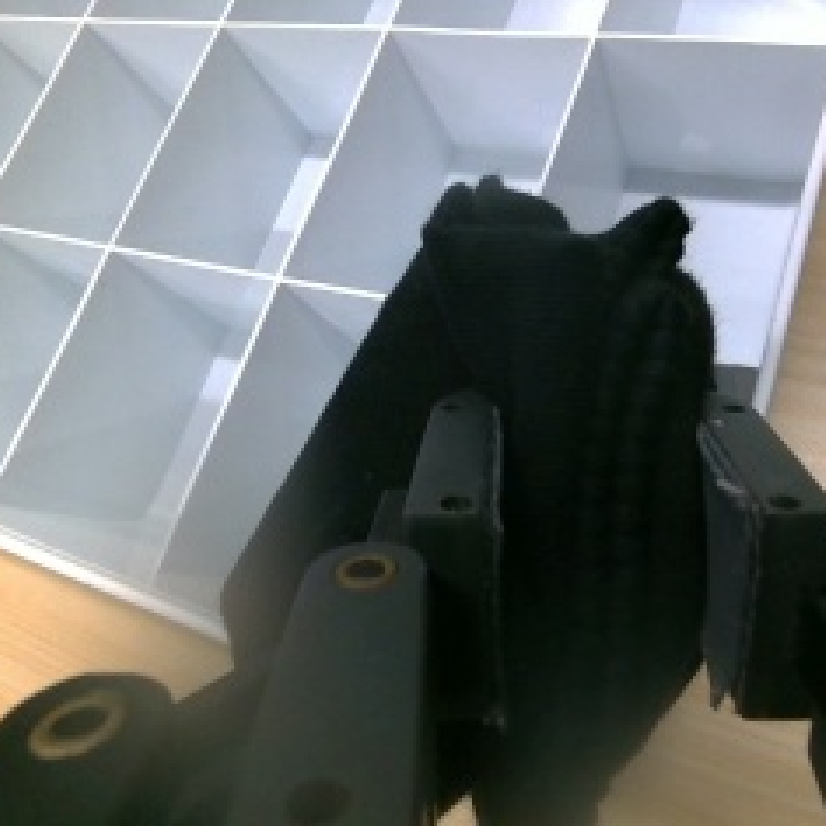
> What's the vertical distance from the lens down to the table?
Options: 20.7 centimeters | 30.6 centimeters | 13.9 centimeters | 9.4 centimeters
20.7 centimeters
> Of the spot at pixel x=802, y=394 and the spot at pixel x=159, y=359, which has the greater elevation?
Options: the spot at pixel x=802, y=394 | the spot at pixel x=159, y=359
the spot at pixel x=159, y=359
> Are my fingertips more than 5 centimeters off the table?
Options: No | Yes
Yes
